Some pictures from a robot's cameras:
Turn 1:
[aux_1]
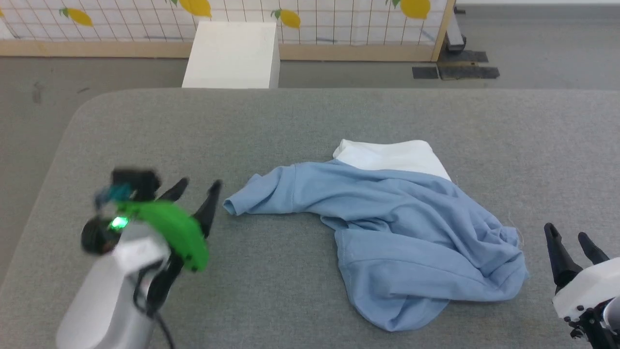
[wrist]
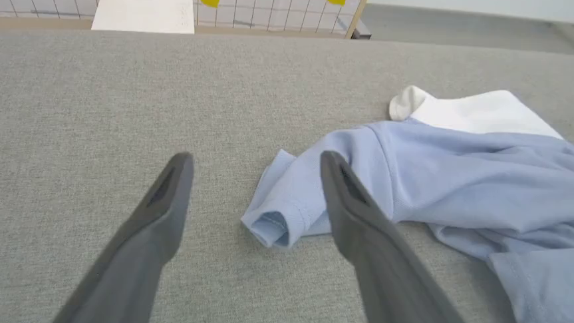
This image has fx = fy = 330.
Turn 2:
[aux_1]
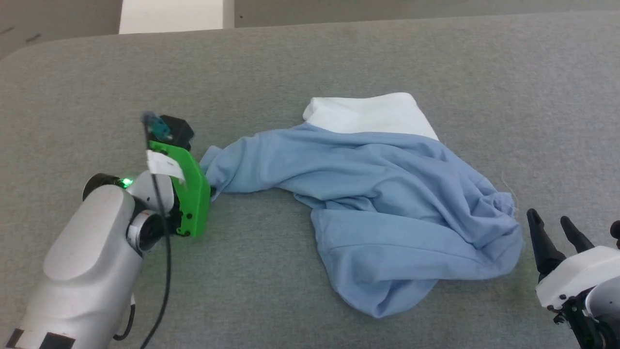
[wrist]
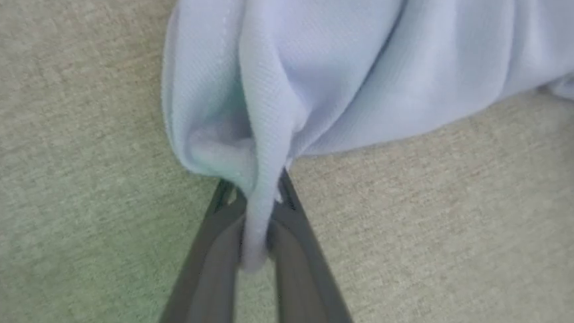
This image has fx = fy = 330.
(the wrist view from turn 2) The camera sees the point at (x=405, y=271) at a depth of 11.6 centimetres.
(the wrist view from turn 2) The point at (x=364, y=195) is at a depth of 10.9 centimetres.
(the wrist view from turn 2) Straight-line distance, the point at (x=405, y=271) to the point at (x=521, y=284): 4.9 centimetres.
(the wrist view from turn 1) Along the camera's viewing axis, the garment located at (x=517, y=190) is 23.7 centimetres out.
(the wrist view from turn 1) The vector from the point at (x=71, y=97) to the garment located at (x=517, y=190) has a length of 33.0 centimetres.
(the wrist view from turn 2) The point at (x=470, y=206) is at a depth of 12.0 centimetres.
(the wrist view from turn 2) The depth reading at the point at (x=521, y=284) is 13.0 centimetres.
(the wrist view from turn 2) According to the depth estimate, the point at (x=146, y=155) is 8.9 centimetres from the camera.
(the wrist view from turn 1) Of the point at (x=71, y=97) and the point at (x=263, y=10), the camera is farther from the point at (x=263, y=10).
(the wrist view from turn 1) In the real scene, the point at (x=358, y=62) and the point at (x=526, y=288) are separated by 23.8 centimetres, point to point.
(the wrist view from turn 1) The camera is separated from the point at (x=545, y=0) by 119.7 centimetres.
